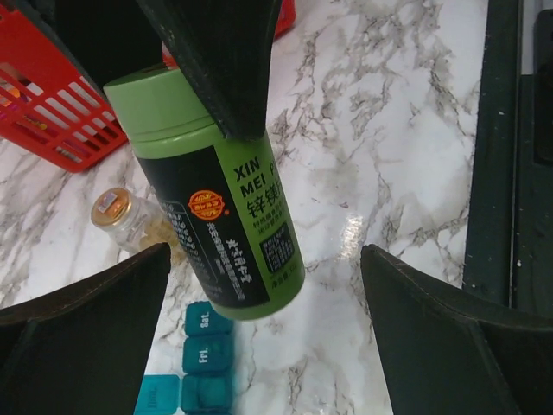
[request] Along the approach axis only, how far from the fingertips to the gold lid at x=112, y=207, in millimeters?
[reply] Approx. 102 millimeters.
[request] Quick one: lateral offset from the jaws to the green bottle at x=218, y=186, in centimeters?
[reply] About 1.4 centimeters left.
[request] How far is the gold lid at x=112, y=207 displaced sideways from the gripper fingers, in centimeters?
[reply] Just about 13.2 centimeters left.
